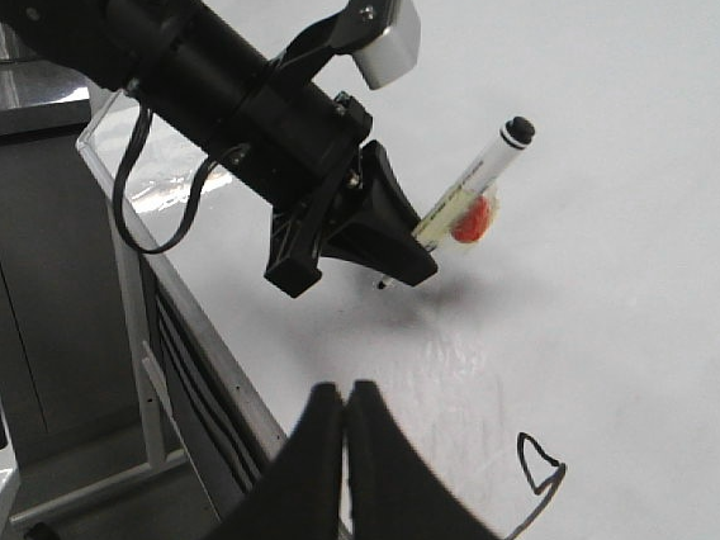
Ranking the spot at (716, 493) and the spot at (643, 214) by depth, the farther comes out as the spot at (643, 214).
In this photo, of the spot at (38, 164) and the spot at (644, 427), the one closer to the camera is the spot at (644, 427).
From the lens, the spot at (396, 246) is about 0.33 m away.
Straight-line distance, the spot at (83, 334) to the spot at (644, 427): 1.14 m.
